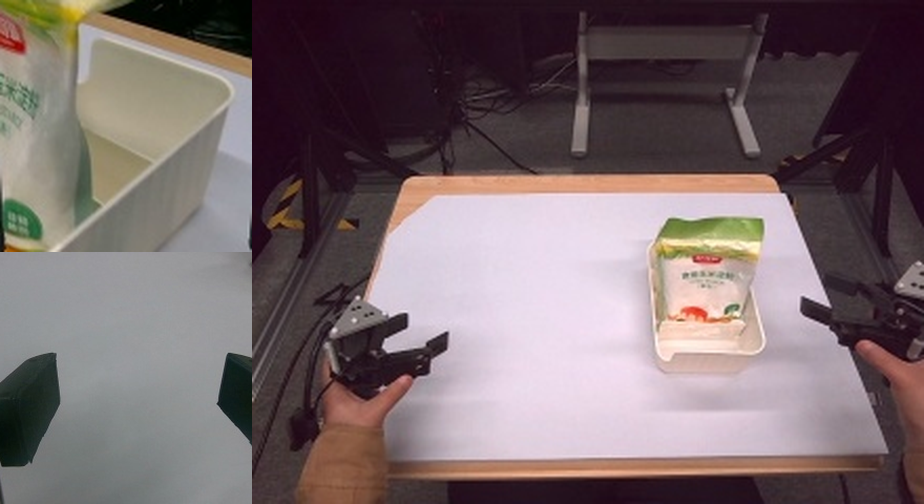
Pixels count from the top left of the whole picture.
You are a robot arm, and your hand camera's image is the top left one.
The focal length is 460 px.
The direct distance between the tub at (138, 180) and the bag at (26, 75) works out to 2.8 inches.
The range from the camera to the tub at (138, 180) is 8.6 inches.
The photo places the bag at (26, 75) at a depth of 8.1 inches.
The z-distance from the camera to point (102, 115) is 14.6 inches.
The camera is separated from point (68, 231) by 8.4 inches.
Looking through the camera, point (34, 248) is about 8.5 inches away.
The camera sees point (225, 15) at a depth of 89.5 inches.
